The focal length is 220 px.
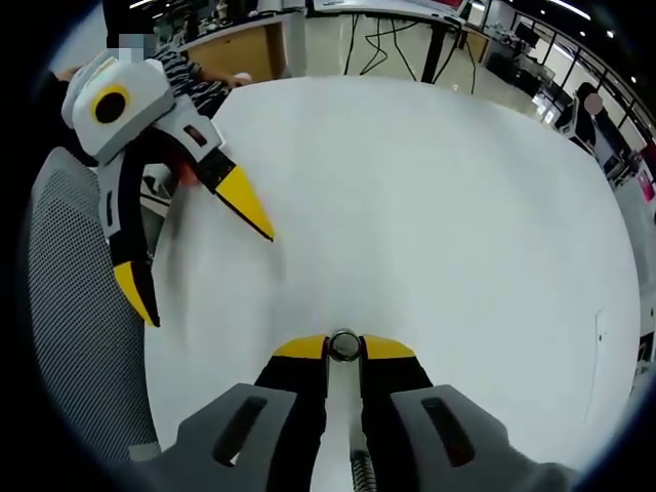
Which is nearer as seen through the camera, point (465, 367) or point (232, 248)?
point (465, 367)

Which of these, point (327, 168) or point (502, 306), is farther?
point (327, 168)

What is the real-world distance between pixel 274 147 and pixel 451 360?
268 millimetres

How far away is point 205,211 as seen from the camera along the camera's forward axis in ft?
0.614

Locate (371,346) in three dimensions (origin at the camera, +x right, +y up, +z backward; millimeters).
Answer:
(17, -50, -95)

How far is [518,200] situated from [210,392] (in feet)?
1.227

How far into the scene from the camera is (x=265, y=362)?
0.134 meters

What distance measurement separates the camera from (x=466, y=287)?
155 mm

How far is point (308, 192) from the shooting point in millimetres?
193

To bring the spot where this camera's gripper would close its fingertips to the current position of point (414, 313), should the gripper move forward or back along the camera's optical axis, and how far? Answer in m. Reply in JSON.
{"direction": "forward", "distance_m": 0.023}

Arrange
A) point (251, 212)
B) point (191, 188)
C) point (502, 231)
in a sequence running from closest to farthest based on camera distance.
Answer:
point (251, 212), point (502, 231), point (191, 188)

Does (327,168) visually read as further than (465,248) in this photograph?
Yes

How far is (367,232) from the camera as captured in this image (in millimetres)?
177

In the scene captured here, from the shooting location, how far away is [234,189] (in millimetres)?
115

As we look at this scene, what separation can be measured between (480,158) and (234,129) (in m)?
0.326

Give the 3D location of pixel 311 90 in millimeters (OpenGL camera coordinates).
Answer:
(-38, 235, -277)

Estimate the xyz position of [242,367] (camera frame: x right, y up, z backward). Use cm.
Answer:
(-6.9, -9.3, -13.1)

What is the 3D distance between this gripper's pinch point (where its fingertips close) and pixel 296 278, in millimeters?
60

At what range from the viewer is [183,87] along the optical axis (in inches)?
18.18

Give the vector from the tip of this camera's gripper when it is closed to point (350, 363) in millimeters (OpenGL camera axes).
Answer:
(6, -23, -9)

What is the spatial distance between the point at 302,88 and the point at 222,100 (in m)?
0.524

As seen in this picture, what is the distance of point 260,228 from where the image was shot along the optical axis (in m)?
0.119

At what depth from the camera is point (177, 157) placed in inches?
5.39

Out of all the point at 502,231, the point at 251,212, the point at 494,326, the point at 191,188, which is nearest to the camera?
the point at 251,212

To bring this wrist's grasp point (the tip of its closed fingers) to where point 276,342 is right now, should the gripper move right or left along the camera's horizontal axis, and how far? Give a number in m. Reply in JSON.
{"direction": "left", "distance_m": 0.047}

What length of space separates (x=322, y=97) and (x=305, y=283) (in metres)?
0.263

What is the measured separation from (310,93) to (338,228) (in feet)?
0.778
